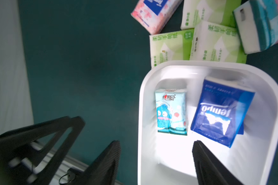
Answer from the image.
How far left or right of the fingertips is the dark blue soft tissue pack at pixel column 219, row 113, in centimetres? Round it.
Lining my fingers up with the dark blue soft tissue pack at pixel column 219, row 113 takes a sideways move of 8 centimetres to the right.
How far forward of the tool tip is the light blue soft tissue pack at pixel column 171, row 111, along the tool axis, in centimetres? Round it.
Only counting the approach direction, the light blue soft tissue pack at pixel column 171, row 111 is forward of the fingertip plane by 8 centimetres.
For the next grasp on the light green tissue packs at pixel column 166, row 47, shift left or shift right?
From the hand's current position, the light green tissue packs at pixel column 166, row 47 is to the right.
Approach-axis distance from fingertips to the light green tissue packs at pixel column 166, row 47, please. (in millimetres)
Counting only the direction the gripper points, the light green tissue packs at pixel column 166, row 47 is ahead of the jaw tips by 120 millimetres.
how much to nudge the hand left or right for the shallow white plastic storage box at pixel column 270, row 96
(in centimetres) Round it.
Taken left-right from the claw, the shallow white plastic storage box at pixel column 270, row 96 is located 12 centimetres to the right.
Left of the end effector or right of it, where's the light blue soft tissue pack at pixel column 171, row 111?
To bring the tool in line with the light blue soft tissue pack at pixel column 171, row 111, nudge it right.
